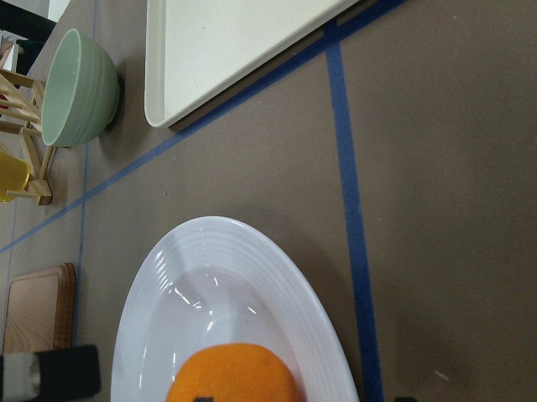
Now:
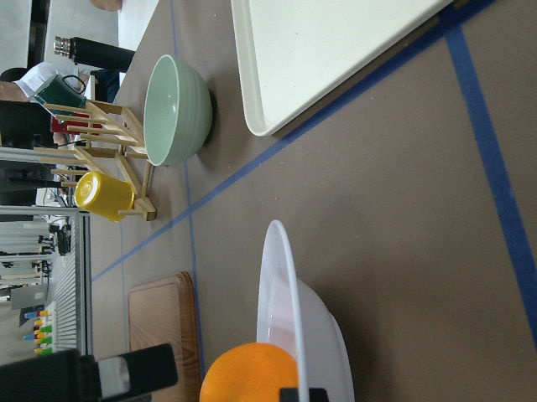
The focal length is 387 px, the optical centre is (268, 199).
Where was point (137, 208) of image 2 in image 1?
[30, 191]
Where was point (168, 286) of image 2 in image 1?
[49, 276]
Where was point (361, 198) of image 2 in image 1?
[238, 201]
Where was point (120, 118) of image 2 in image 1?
[30, 92]
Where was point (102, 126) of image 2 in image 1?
[5, 97]
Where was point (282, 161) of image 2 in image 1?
[175, 155]
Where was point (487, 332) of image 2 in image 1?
hidden
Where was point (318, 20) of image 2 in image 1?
[224, 18]
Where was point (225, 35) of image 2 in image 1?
[141, 20]
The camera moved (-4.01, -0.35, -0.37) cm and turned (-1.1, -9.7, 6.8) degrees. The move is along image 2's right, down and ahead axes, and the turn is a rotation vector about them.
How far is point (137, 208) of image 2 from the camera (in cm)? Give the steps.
Match in image 1: (30, 191)
Lens distortion: small
With the camera's turn undone = (30, 191) rotated by (1.1, 9.7, -6.8) degrees = (113, 207)
Shift in x = 113 - 137 = -24 px
Pixels from centre = 113 - 268 = -155 px
Depth = (focal length × move right - pixels from centre × move ahead) / shift = (387 × (-4.01) - (-155) × (-0.37)) / (-24) = (-1551.87 - 57.35) / (-24) = -1609.22 / (-24) = 67.1 cm
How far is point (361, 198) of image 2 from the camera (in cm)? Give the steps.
Match in image 1: (238, 201)
Lens distortion: small
With the camera's turn undone = (238, 201) rotated by (1.1, 9.7, -6.8) degrees = (304, 193)
Shift in x = 304 - 361 = -57 px
Pixels from centre = 304 - 268 = 36 px
Depth = (focal length × move right - pixels from centre × move ahead) / shift = (387 × (-4.01) - 36 × (-0.37)) / (-57) = (-1551.87 - (-13.32)) / (-57) = -1538.55 / (-57) = 27.0 cm
